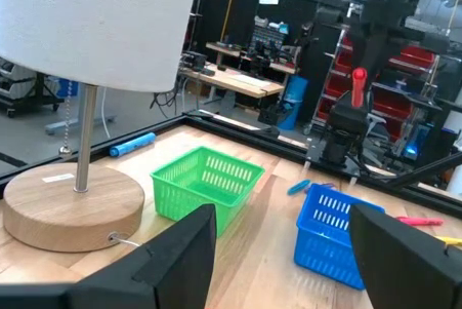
Question: What lateral offset separates the white lamp shade at pixel (90, 28) from the gripper's fingertips?
Answer: Left 14 cm

Question: For the hand to aim right at the white lamp shade at pixel (90, 28), up or down according to its camera?
Answer: Up

Question: How far off is the white lamp shade at pixel (90, 28) from whoever took this picture?
Answer: Approximately 26 cm

